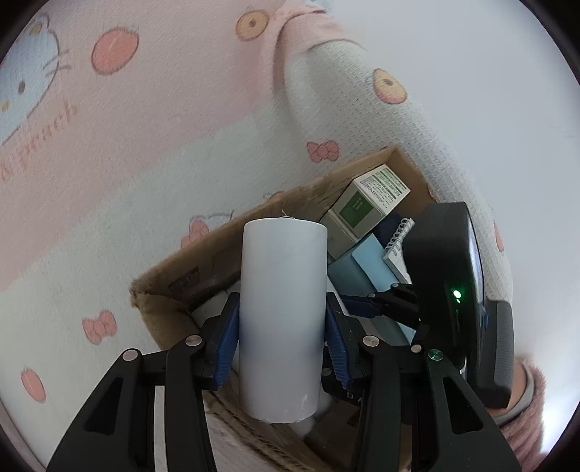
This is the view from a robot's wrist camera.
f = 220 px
Where in the image can you see the white pillar candle? If something is missing from the image, reply unknown. column 283, row 309
Which of the point at column 163, row 383 and the cardboard box @ column 218, row 254 is at the front, depth-wise? If something is missing from the image, reply unknown. The point at column 163, row 383.
What is the distance between the point at column 227, row 350 and the point at column 465, row 177, measured point to point? A rough figure will do. Spell it out. Thirty-two centimetres.
